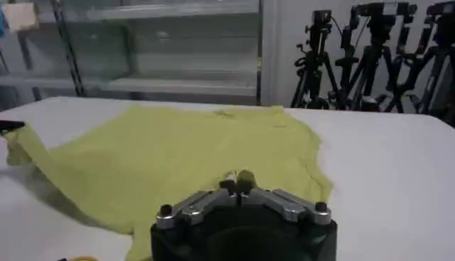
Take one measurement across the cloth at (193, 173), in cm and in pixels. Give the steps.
True size ~ 41.1 cm
Edges: (66, 196), (317, 152)
Size in the image = sqrt((317 - 66)**2 + (196 - 152)**2) = 255 px
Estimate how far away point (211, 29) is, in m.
1.392
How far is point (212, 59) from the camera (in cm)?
145.9
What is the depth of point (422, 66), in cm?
111.2
